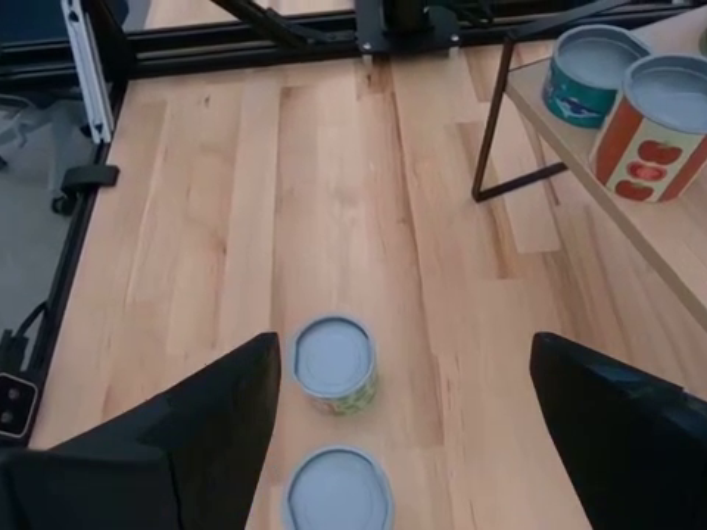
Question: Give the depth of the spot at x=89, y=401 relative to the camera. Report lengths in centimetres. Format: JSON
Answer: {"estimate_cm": 40.6}

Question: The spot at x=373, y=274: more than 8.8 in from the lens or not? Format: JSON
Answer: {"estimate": true}

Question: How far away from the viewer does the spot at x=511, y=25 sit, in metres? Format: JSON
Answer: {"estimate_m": 0.594}

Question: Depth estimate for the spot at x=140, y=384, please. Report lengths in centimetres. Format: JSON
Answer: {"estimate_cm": 40.9}

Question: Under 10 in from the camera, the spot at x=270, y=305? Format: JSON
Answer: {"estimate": false}

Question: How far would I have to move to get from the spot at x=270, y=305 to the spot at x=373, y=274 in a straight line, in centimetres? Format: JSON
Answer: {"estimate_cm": 9.9}

